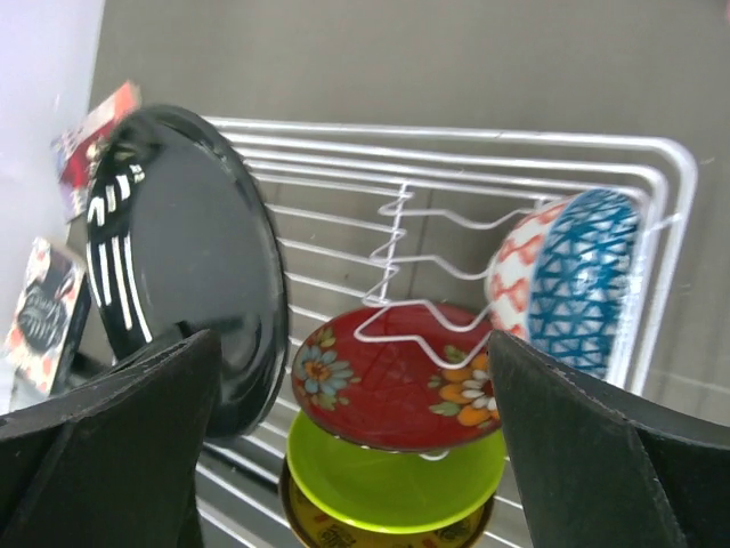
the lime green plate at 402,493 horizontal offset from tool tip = 27 millimetres to the right
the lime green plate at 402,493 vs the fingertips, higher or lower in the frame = lower
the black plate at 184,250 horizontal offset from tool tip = 80 millimetres to the left
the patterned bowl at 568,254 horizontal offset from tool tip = 125 millimetres to the right
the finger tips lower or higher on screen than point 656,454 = higher
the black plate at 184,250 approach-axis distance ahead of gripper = 63 millimetres
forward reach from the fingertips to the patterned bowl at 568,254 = 100 millimetres
